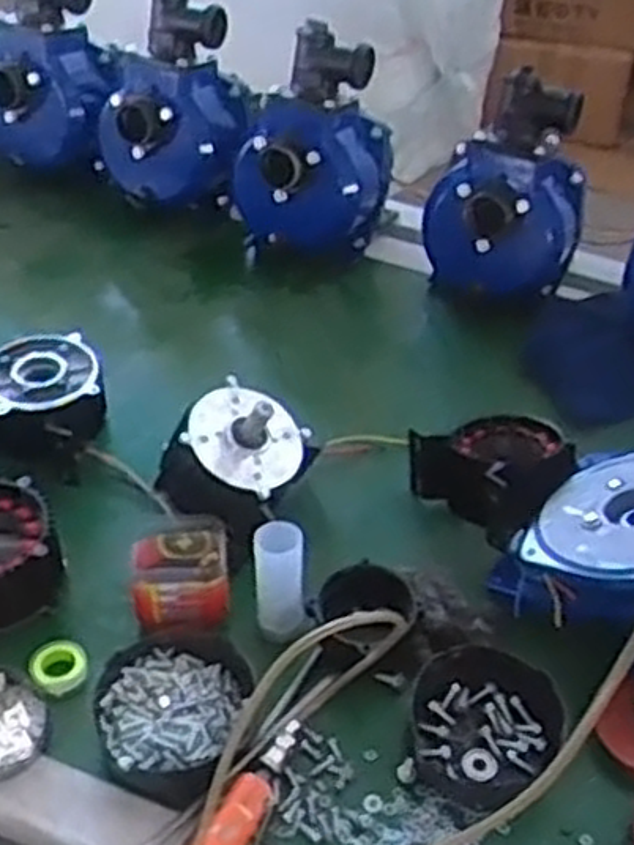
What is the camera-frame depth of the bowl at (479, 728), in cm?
99.9
